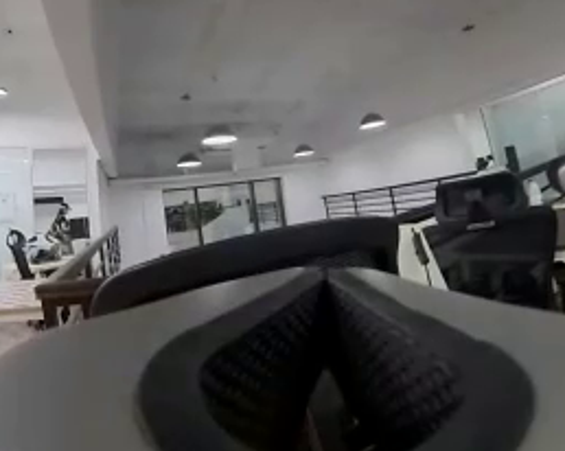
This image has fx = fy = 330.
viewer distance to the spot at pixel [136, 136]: 244 inches
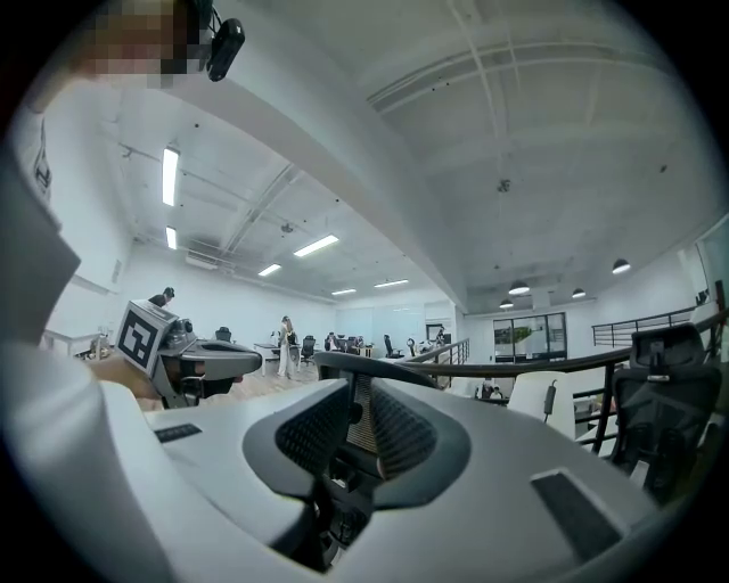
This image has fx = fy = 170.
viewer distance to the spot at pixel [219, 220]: 114 inches
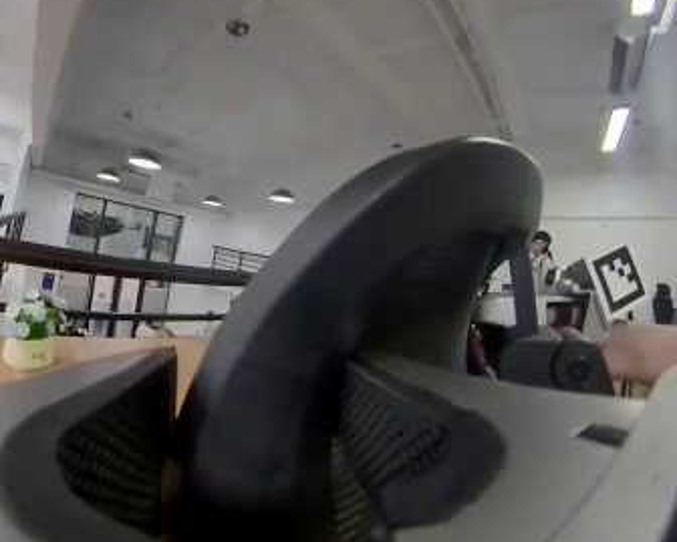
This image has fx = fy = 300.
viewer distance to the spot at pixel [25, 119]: 102 inches
